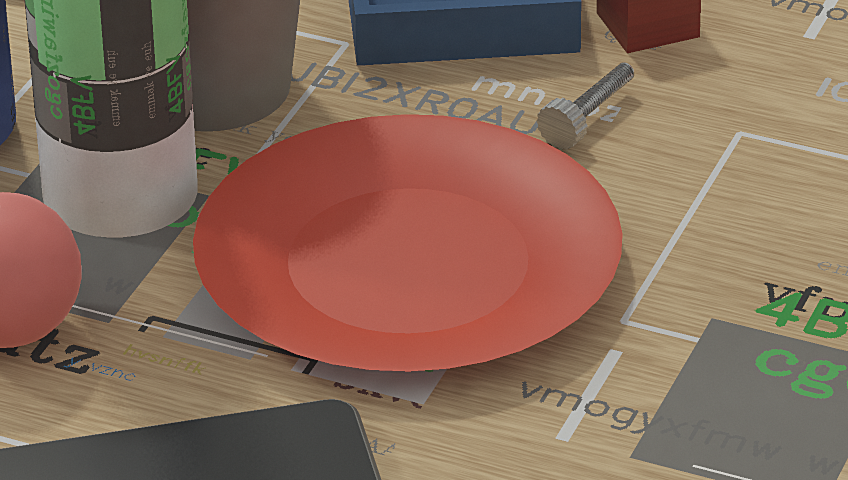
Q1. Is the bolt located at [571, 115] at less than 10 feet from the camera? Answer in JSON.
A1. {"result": true}

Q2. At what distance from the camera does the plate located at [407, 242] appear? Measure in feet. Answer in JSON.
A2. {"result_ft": 4.7}

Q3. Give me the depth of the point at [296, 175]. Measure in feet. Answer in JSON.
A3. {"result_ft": 4.8}

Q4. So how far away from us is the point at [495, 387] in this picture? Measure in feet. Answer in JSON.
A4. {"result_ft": 4.5}

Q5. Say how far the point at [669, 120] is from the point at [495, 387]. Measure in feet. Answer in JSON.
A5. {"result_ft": 0.6}

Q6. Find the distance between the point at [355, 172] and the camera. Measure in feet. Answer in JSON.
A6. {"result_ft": 4.8}

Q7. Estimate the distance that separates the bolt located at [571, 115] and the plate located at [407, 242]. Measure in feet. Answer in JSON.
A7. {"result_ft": 0.3}

